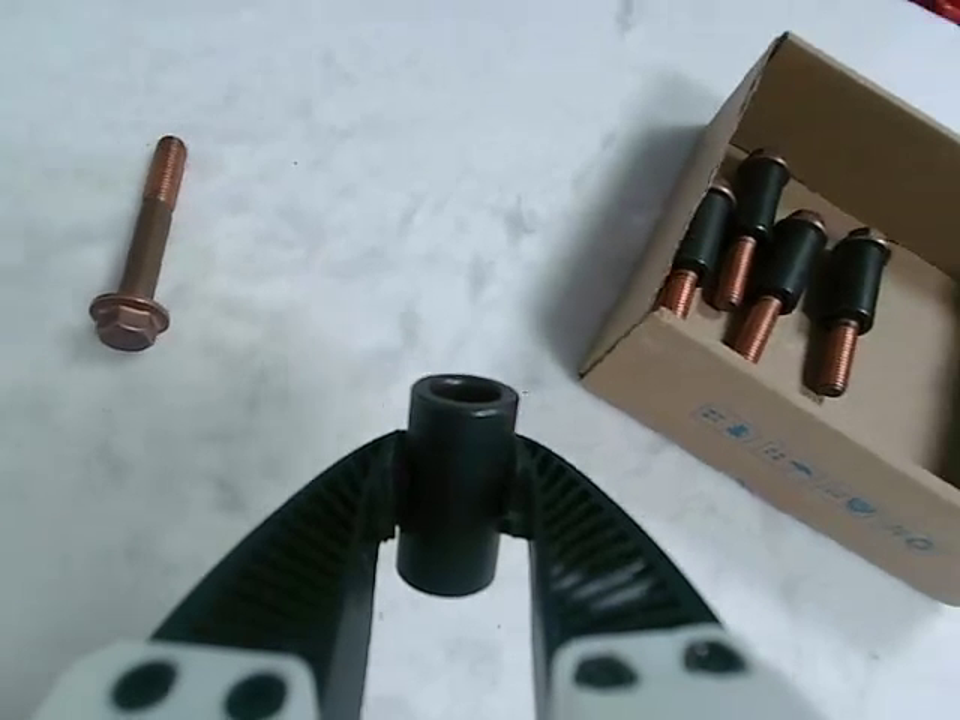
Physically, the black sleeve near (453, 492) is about 4.2cm in length.
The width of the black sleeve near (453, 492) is 2.1cm.
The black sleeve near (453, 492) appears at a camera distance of 12.4cm.
